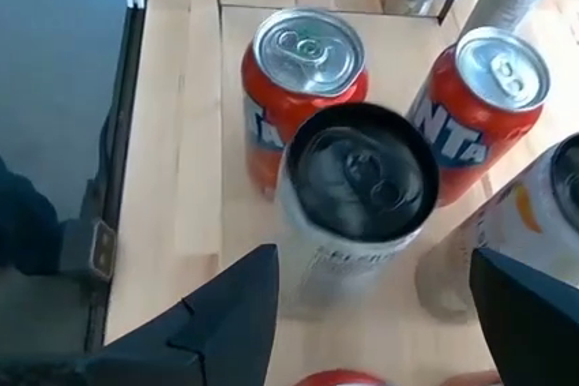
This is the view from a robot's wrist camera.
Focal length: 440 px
### Give the distance from the end effector fingertips to the dark-topped can at <357, 194>.
(A) 70 mm (B) 199 mm (C) 118 mm (D) 41 mm
D

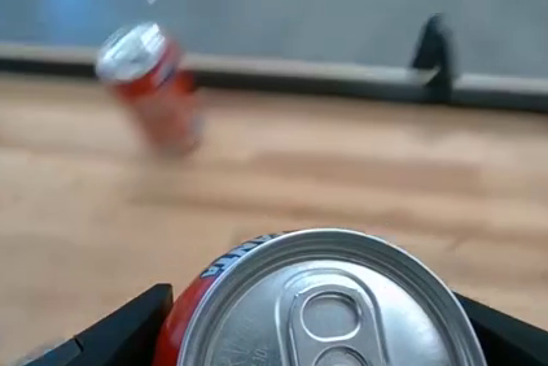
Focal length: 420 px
### Give the distance from the end effector fingertips to the red canned beverage at <320, 347>.
(A) 42 mm (B) 10 mm (C) 20 mm
A

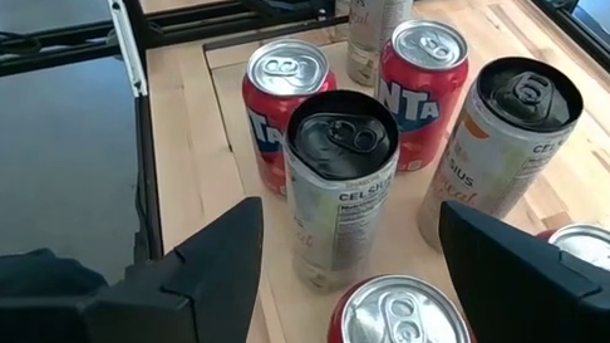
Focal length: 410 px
### Give the distance from the end effector fingertips to the red can at <401, 323>.
(A) 154 mm (B) 267 mm (C) 52 mm (D) 89 mm
D

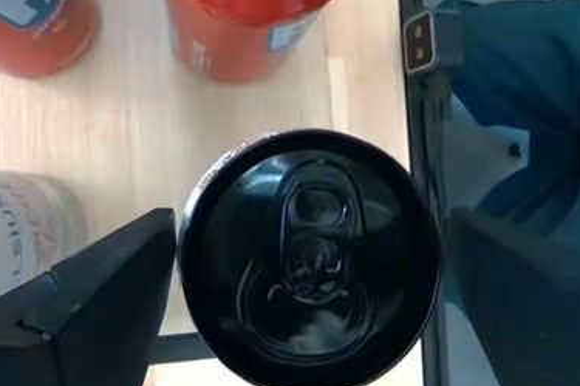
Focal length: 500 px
### Give the distance from the end effector fingertips to the black-topped can at <307, 287>.
12 mm.

